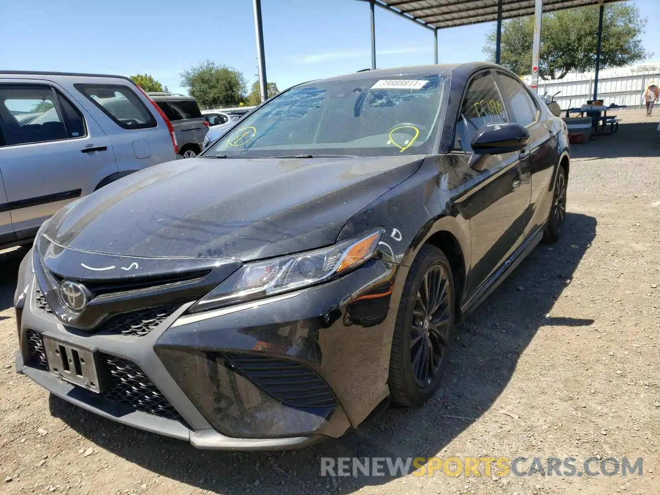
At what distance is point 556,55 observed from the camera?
37.2m

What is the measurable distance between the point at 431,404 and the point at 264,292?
1.15 meters

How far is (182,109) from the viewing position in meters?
11.0

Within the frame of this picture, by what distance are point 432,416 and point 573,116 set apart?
27.3 meters

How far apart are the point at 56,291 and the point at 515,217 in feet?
8.66

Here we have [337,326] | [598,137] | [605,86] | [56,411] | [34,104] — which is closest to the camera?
[337,326]

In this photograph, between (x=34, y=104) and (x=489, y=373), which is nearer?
(x=489, y=373)

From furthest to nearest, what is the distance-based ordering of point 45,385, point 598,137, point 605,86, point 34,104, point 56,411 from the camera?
point 605,86 > point 598,137 > point 34,104 > point 56,411 > point 45,385

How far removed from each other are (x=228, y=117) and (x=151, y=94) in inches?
182

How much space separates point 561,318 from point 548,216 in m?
1.40

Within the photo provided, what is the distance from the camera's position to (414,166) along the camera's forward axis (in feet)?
7.47

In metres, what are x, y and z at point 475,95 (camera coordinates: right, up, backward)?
(0.89, 0.93, -2.99)

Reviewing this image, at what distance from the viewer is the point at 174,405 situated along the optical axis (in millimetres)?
1659

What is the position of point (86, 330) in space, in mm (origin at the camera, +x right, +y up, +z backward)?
(-879, -300, -1774)

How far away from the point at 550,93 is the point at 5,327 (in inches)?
1455

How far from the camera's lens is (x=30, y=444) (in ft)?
7.06

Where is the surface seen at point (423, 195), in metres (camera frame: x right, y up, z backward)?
(0.41, 0.23, -2.16)

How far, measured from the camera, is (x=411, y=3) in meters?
17.3

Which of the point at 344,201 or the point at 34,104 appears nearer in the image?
the point at 344,201

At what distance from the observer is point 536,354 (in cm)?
274

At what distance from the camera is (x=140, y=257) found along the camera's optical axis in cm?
174

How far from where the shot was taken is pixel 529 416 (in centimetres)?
220
